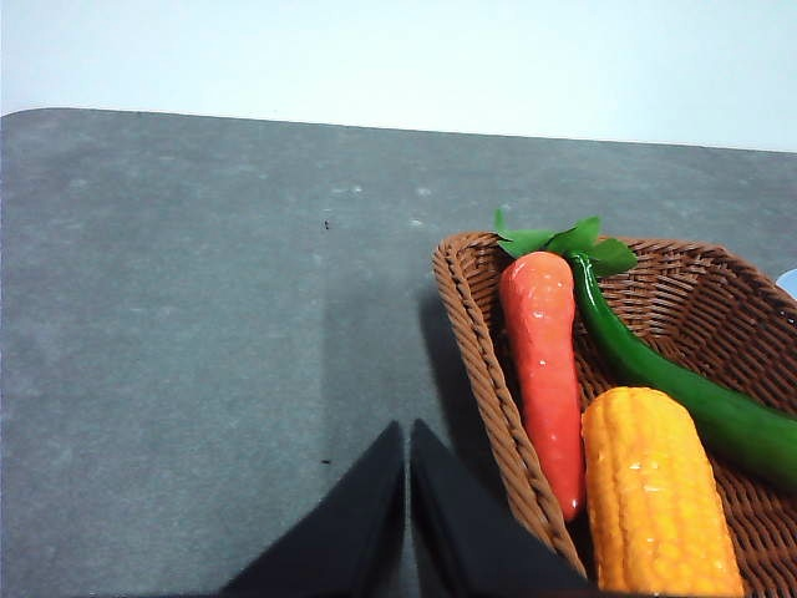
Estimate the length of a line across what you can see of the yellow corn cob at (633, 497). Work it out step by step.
Actual span ≈ 4.5 cm
Edge pixels: (588, 504), (715, 486)
Apparent span = √((715 - 588)² + (504 - 486)²) = 128 px
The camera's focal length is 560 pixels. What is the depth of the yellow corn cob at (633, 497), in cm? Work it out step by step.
Distance = focal length × actual span / apparent span = 560 × 4.5 / 128 = 19.7 cm
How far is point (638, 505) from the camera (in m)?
0.196
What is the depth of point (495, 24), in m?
0.676
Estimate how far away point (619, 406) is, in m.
0.235
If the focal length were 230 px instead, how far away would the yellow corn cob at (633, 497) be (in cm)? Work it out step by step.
Distance = focal length × actual span / apparent span = 230 × 4.5 / 128 = 8.1 cm
